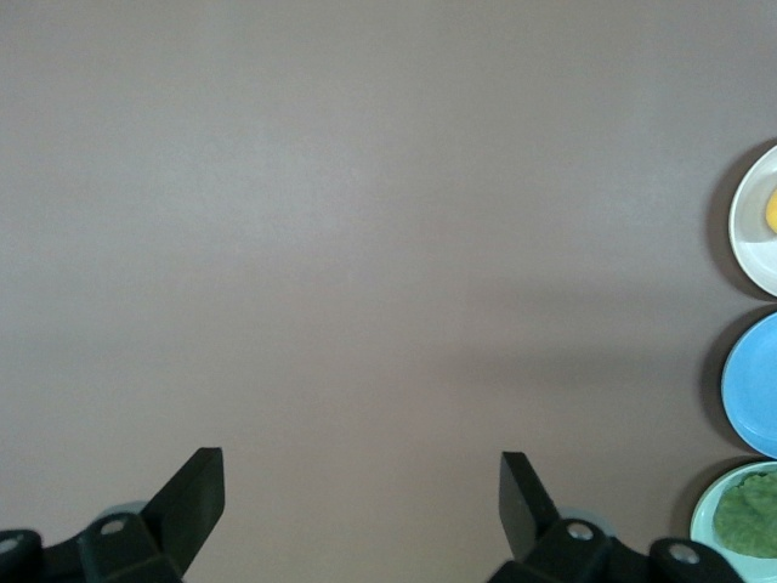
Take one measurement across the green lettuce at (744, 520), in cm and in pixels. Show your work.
Real size ≈ 10.2 cm
Edges: (744, 477), (744, 554)
Size in the image = 554 - 477 = 77 px
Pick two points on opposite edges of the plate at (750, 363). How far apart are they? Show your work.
Real size ≈ 14.3 cm
Edges: (749, 329), (749, 443)
Size in the image = 443 - 329 = 114 px
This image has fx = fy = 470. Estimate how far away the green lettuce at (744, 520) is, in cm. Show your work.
Distance = focal length · real size / size in the image = 470 · 10.2 / 77 = 62.3 cm
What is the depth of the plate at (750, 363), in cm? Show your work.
Distance = focal length · real size / size in the image = 470 · 14.3 / 114 = 59.0 cm
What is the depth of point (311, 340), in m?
0.609
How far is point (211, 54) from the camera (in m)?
0.571
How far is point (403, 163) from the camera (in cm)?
57.6
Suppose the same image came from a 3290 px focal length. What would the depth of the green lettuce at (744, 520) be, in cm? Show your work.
Distance = focal length · real size / size in the image = 3290 · 10.2 / 77 = 435.8 cm
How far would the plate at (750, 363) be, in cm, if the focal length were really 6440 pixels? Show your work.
Distance = focal length · real size / size in the image = 6440 · 14.3 / 114 = 807.8 cm
